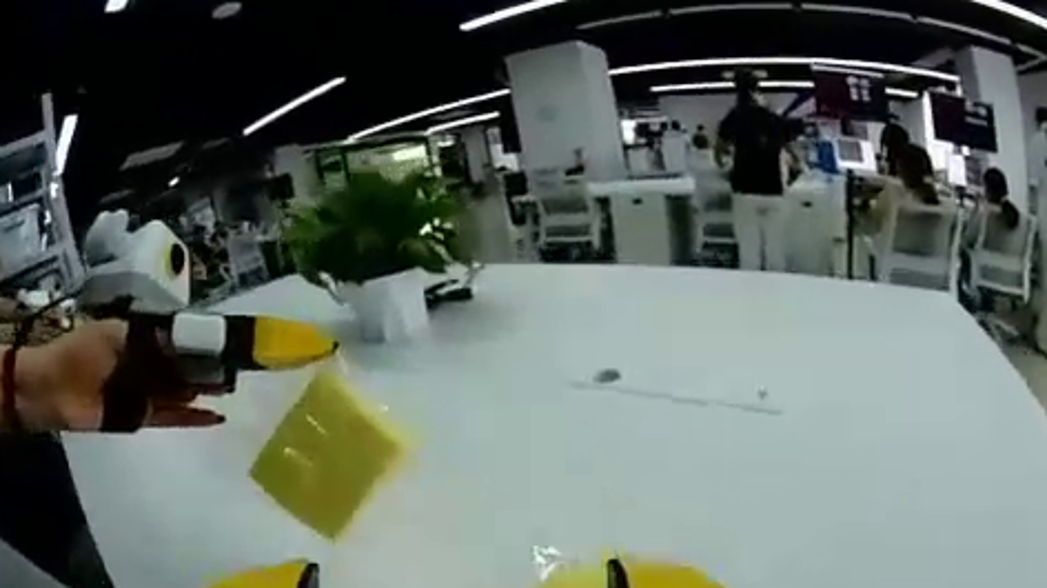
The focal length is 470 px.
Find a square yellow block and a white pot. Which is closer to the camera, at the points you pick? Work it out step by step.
Square yellow block: at (333, 447), depth ≈ 26.1 cm
White pot: at (387, 302), depth ≈ 85.6 cm
Compare the depths: 26.1 < 85.6
Answer: square yellow block
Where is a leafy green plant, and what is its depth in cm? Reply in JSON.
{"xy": [378, 225], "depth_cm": 79.2}
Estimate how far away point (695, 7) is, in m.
3.548
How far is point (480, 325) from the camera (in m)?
0.900
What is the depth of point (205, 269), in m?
5.228
